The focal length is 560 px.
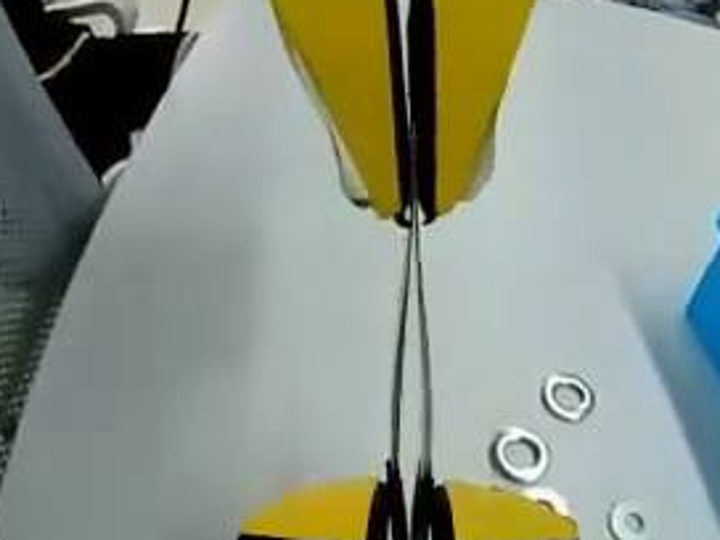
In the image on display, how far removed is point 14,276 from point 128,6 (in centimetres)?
85.1

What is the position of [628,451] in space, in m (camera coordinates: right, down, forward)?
(0.089, 0.063, 0.167)

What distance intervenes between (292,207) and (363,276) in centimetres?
5.2

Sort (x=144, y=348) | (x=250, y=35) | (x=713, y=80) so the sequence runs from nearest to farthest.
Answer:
(x=144, y=348)
(x=250, y=35)
(x=713, y=80)

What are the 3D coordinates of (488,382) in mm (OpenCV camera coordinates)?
(44, 39, 187)

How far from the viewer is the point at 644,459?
0.165 metres

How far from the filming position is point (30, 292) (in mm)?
212

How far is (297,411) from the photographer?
0.173 metres

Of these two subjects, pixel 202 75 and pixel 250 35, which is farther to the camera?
pixel 250 35

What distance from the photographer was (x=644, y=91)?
0.401 metres

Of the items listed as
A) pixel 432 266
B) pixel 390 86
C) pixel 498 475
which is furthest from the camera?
pixel 432 266

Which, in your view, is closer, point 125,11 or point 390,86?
point 390,86

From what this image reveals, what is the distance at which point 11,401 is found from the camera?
0.598 feet

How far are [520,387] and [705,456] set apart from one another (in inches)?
2.95

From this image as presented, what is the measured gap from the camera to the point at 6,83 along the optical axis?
0.630 feet

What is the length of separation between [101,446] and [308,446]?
6.5cm

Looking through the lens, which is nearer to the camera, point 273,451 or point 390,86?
point 390,86

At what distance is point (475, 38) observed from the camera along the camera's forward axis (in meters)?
0.091

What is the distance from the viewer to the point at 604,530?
5.75 inches

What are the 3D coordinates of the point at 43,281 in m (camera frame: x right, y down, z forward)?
(-0.140, 0.007, 0.219)

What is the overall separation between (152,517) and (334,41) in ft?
0.435

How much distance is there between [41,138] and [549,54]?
39.6 centimetres

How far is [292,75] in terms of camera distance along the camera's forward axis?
0.350 meters
